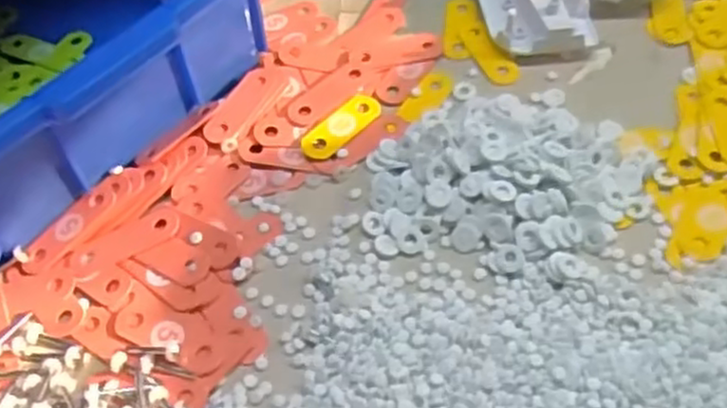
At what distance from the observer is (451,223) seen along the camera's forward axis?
0.44 meters

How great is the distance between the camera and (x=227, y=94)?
0.51 metres

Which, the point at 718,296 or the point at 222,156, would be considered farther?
the point at 222,156

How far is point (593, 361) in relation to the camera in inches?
15.16

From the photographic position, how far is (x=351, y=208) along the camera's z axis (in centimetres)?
46.2

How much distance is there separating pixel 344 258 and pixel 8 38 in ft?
1.07

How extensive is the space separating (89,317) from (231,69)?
0.644 feet

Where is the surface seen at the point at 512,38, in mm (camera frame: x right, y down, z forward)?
(105, -116, 522)

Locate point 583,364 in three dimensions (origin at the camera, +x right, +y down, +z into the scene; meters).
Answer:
(0.113, 0.083, 0.384)

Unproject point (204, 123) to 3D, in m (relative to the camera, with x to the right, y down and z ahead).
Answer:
(-0.105, -0.053, 0.493)

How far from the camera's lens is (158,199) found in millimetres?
465

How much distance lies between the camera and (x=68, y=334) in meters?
0.42

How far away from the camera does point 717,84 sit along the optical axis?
0.50 m

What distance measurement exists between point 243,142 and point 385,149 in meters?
0.09

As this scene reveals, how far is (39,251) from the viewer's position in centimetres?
45.0

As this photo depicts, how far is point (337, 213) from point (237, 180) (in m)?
0.07

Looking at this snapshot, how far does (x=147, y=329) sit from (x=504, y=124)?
24.8cm

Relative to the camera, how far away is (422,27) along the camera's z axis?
1.804 feet

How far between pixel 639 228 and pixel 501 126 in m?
0.10

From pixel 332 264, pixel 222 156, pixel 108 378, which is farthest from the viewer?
pixel 222 156

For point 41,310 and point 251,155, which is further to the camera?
point 251,155

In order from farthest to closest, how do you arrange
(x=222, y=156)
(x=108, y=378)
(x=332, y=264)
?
(x=222, y=156)
(x=332, y=264)
(x=108, y=378)

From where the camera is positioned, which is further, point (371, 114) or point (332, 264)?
point (371, 114)
